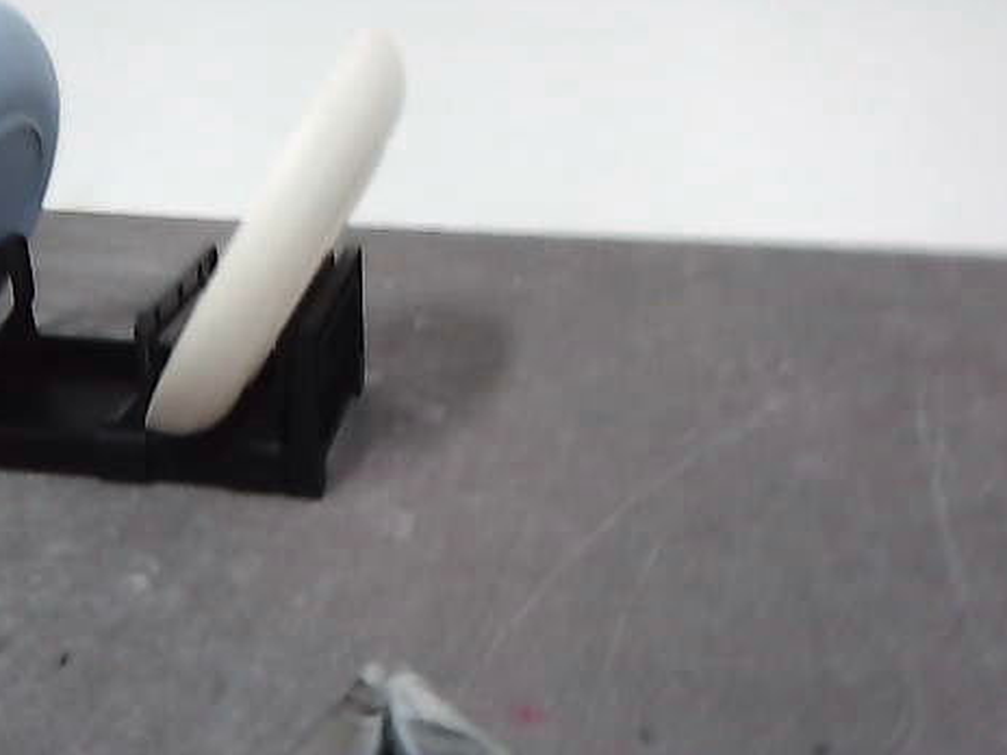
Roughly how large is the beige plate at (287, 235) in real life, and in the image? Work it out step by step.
Real span ≈ 17.1 cm
Edge pixels: (165, 433), (399, 55)
Span in pixels = √((399 - 165)² + (433 - 55)²) = 445 px
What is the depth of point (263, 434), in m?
0.423
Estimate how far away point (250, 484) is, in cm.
42.9
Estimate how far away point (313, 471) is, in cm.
42.2
